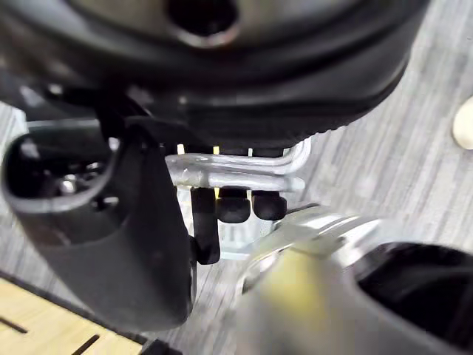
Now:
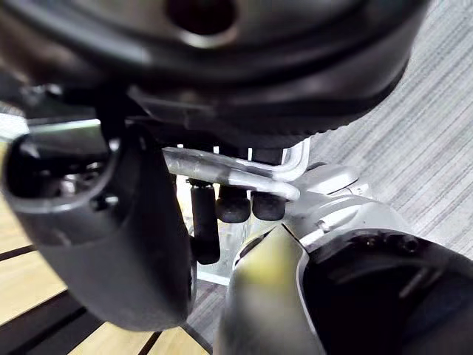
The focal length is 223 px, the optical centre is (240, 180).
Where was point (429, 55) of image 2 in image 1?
hidden
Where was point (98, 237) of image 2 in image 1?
on the gripper
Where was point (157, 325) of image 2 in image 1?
on the gripper
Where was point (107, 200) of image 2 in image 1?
on the gripper
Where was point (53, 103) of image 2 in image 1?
on the gripper
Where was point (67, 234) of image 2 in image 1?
on the gripper
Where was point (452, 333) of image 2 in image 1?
out of view
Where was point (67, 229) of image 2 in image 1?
on the gripper
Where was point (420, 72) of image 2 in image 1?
hidden
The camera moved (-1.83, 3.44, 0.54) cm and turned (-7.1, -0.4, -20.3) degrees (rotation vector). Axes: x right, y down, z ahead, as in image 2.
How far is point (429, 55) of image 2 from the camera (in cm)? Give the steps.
Match in image 1: hidden, so can't triangulate
Estimated depth ≈ 55.5 cm
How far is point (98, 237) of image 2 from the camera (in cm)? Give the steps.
Match in image 1: it moves with the camera, so can't triangulate
Estimated depth ≈ 5.0 cm
